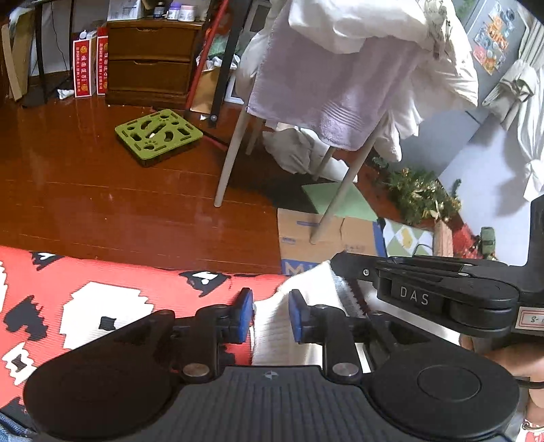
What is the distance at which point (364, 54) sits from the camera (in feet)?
1.244

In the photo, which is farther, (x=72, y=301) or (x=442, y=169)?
(x=442, y=169)

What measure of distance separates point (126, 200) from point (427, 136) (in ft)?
4.934

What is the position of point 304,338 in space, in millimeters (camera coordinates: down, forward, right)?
(42, 98, 14)

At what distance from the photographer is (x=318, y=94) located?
478mm

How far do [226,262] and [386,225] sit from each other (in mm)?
729

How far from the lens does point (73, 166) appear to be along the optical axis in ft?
2.521

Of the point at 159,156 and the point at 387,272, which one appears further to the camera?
the point at 159,156

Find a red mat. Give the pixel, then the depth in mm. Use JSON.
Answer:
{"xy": [101, 299], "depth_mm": 136}

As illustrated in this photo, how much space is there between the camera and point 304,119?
537 millimetres

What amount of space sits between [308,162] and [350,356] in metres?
1.065

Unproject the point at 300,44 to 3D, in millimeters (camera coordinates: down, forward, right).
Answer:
(-377, 388, 55)

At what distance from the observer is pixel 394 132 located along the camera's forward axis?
0.559 m

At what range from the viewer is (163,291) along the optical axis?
0.156 m

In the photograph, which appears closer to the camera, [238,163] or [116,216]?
[116,216]

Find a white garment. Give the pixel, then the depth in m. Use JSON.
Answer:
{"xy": [272, 326], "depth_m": 0.153}

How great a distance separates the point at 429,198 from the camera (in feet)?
3.994

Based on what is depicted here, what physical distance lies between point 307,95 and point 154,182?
24.75 inches

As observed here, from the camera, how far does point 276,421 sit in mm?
43
